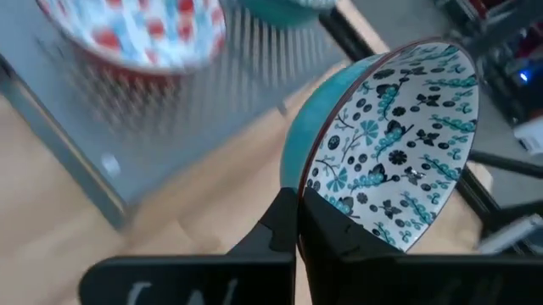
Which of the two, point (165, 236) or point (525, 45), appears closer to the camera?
point (165, 236)

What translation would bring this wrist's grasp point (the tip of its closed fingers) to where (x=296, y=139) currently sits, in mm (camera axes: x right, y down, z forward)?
(-1, -25, 1)

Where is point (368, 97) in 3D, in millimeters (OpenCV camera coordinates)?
(49, -30, 143)

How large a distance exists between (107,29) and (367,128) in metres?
0.203

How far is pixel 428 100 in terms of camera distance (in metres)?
0.149

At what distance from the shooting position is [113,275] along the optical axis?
34 millimetres

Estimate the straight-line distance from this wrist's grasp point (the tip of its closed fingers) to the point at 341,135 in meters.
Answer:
0.054

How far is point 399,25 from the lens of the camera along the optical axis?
2866 mm

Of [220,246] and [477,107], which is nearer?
[477,107]

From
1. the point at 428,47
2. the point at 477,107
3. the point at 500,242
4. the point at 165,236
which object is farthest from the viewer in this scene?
the point at 500,242

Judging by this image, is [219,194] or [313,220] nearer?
[313,220]

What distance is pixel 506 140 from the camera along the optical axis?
3.034 m

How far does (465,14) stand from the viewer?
3.494 m

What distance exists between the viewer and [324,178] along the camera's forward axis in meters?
0.150

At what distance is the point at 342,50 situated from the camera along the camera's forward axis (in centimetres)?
66.8

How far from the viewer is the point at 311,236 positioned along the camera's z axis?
0.081m

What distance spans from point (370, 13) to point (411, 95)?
3.001m

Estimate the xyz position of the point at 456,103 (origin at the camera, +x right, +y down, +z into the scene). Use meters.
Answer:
(0.098, -0.028, 0.145)

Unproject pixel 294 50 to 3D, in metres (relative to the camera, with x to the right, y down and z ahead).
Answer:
(0.026, -0.128, 0.335)

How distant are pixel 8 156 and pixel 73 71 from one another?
0.556 feet

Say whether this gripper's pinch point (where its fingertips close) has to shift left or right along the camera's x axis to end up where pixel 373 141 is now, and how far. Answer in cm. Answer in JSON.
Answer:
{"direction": "right", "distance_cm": 4.8}

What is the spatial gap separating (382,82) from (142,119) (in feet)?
0.578

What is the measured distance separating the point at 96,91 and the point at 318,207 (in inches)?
7.91

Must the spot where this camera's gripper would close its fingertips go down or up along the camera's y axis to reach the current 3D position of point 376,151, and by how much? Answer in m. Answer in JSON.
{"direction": "up", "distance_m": 0.021}

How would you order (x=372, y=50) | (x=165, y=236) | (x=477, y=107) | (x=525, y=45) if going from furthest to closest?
(x=525, y=45)
(x=372, y=50)
(x=165, y=236)
(x=477, y=107)

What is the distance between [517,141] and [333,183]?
4.107 m

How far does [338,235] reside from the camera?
0.223 feet
